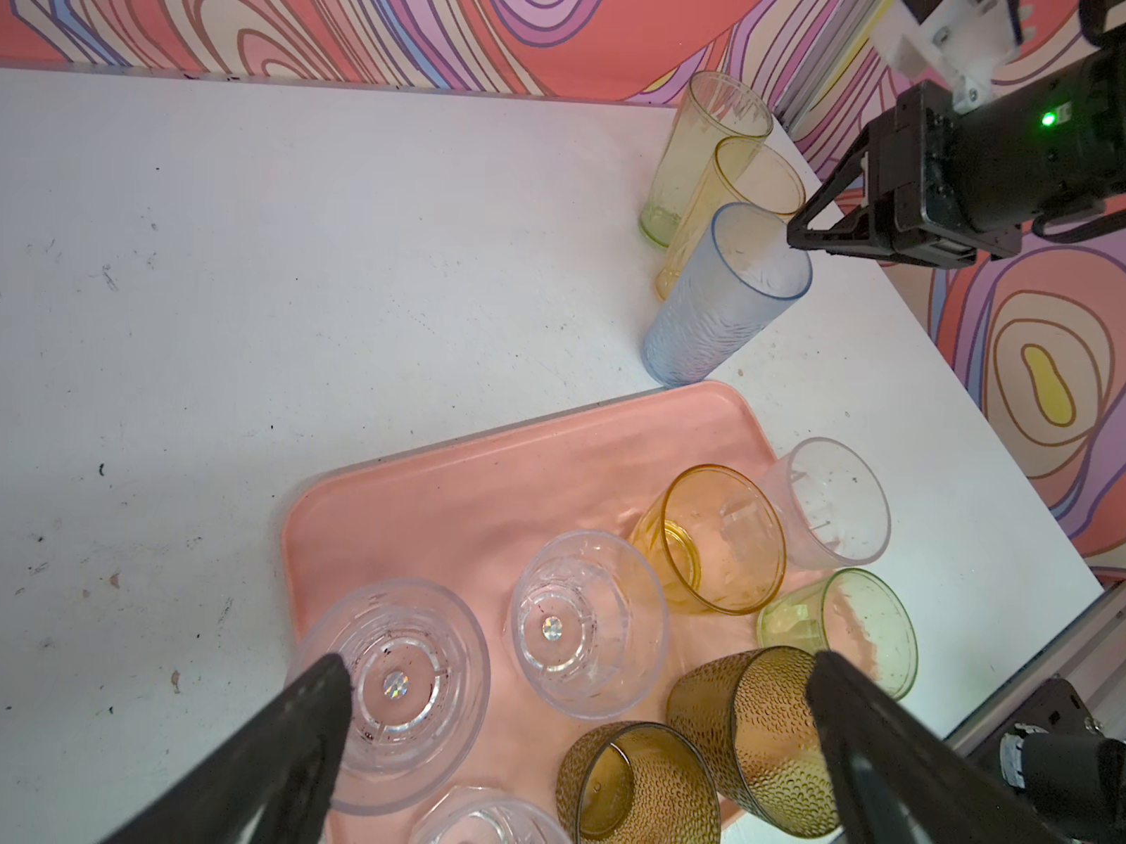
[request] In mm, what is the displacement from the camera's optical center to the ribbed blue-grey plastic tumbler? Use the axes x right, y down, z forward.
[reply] (157, -104, 378)
